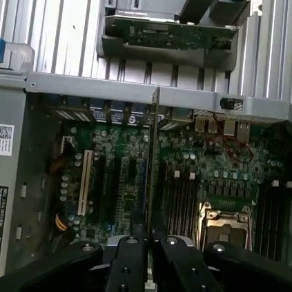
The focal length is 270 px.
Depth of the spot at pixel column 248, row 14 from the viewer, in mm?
From where the picture was taken, the spot at pixel column 248, row 14 is about 288 mm away.
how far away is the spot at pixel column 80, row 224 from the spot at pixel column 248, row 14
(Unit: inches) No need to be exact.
Straight-line distance, the spot at pixel column 248, row 14 to the spot at pixel column 80, row 224: 13 in.
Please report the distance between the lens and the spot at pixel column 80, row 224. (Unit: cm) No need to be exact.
The estimated depth of the spot at pixel column 80, row 224 from the camera is 36 cm.
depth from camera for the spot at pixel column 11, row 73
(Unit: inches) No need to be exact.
Looking through the camera, the spot at pixel column 11, row 73 is about 8 in away.
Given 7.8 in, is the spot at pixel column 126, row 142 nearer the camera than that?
no
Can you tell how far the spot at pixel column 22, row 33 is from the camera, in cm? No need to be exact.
From the viewpoint of this photo, the spot at pixel column 22, row 33 is 38 cm away.
